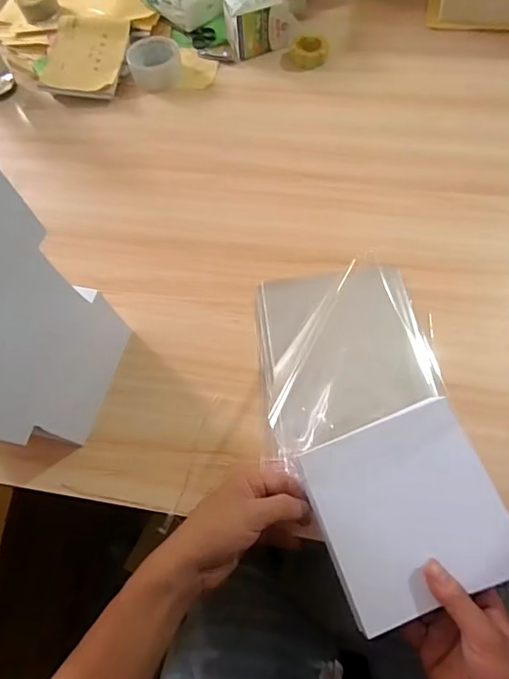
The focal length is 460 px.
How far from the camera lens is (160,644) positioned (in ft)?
1.245

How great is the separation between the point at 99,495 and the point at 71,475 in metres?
0.041

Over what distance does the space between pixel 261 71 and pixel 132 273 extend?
47.0 cm

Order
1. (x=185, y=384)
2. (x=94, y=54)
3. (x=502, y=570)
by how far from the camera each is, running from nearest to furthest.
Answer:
1. (x=502, y=570)
2. (x=185, y=384)
3. (x=94, y=54)

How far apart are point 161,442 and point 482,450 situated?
0.354 meters

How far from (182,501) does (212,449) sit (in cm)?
6.2

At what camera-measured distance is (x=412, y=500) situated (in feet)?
1.348

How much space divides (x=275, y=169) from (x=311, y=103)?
0.502 ft

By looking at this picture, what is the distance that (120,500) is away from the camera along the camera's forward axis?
518 millimetres

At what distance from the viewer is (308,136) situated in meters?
0.754

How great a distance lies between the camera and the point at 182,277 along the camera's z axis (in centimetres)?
64.5

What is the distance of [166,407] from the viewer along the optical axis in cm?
55.5

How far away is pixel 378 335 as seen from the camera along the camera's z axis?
0.606 m

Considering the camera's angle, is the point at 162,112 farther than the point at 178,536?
Yes

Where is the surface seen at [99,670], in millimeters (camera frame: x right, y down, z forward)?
(-111, 237, 351)

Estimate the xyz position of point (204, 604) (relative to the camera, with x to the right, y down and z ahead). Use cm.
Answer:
(-6.6, 35.4, 64.6)

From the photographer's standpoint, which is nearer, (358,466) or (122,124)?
(358,466)

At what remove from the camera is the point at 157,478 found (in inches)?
20.36

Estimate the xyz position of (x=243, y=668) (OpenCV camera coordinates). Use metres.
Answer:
(-0.012, 0.359, 0.531)

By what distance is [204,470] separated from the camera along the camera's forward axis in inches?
20.34

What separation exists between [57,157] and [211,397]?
468 mm

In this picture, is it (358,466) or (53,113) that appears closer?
(358,466)

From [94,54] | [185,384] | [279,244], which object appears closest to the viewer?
[185,384]
